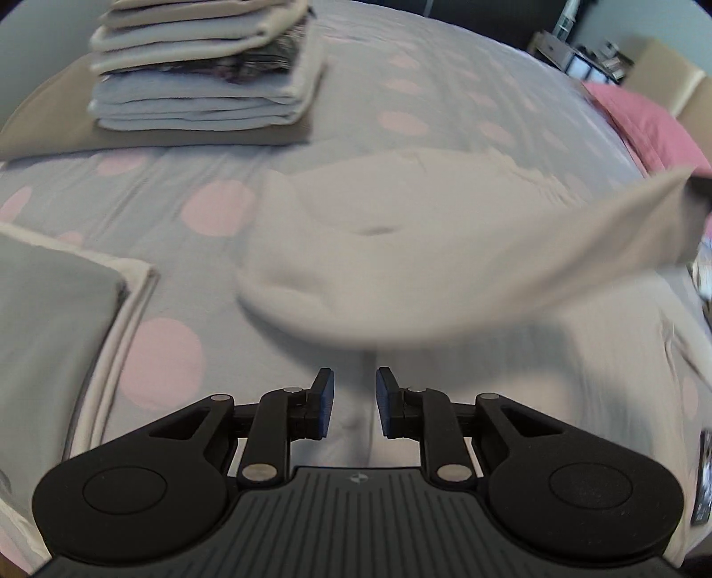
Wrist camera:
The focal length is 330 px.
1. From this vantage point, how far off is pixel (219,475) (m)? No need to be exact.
0.06 m
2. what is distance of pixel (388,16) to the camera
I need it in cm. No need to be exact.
86 cm
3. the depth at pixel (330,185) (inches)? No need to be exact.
13 in
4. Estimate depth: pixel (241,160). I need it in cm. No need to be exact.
32 cm
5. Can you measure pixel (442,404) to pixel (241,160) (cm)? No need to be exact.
32 cm
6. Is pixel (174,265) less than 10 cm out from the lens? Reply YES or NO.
NO
